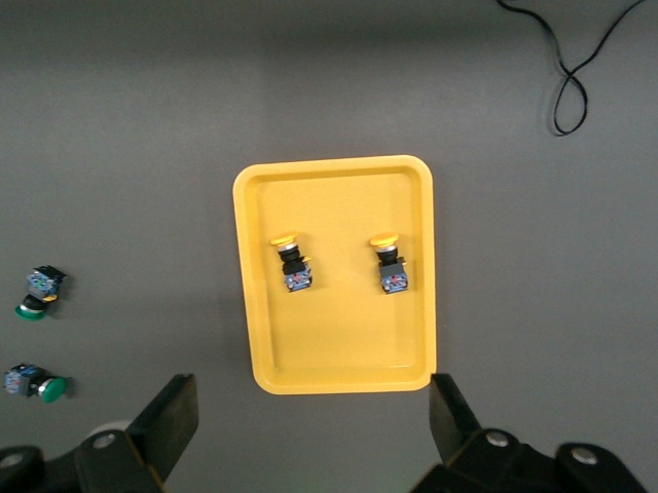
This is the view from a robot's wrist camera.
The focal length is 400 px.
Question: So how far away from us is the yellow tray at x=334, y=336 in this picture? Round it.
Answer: It's roughly 23 in from the lens.

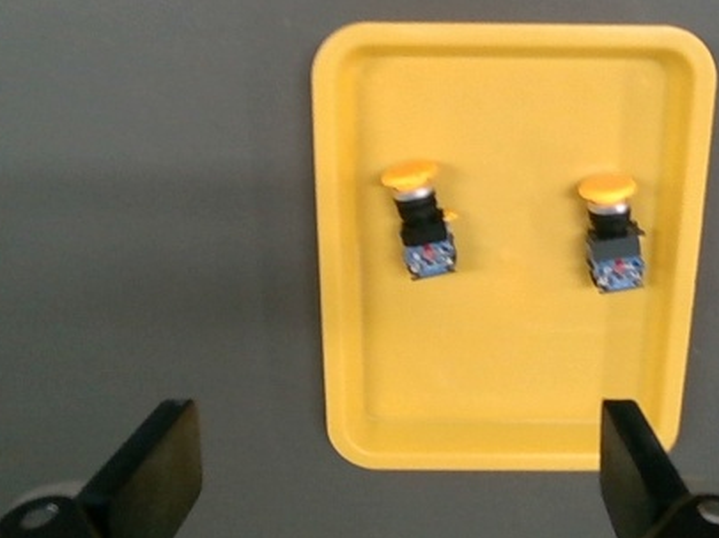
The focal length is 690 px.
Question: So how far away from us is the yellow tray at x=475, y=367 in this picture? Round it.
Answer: It's roughly 21 in from the lens.

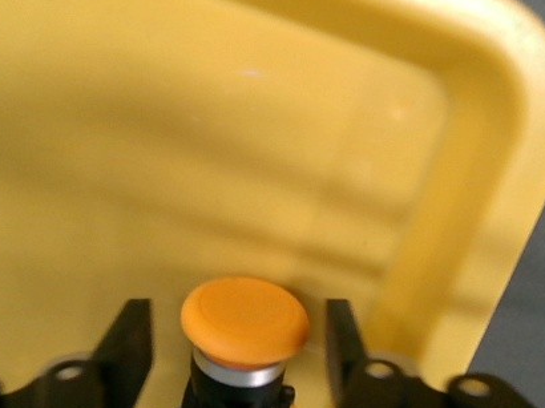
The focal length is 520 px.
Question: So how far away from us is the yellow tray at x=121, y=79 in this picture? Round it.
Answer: It's roughly 6 in from the lens.

